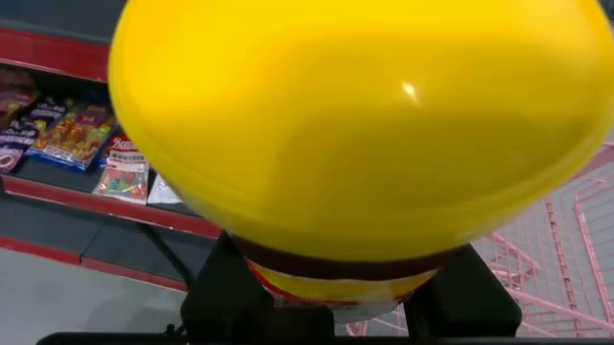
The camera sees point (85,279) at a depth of 1.049 metres.
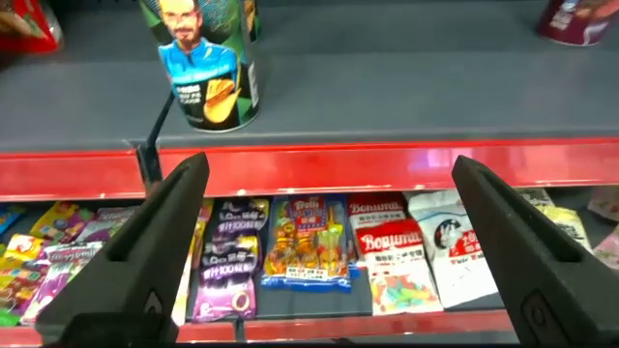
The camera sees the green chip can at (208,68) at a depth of 0.214 metres.
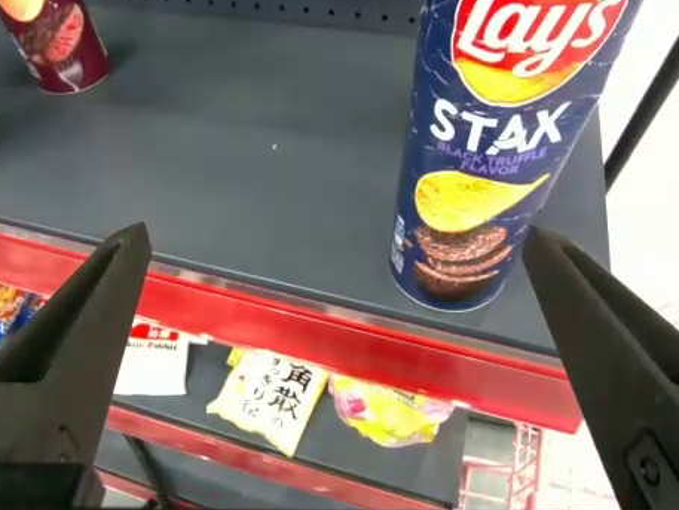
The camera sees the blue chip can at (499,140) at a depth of 0.176 metres.
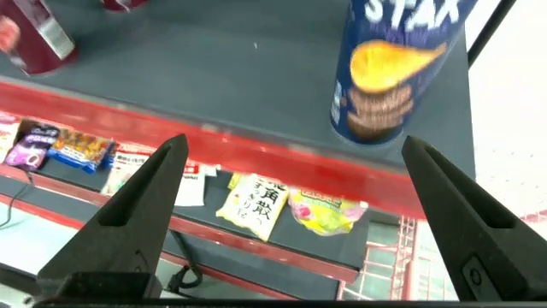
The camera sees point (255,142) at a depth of 0.247 metres.
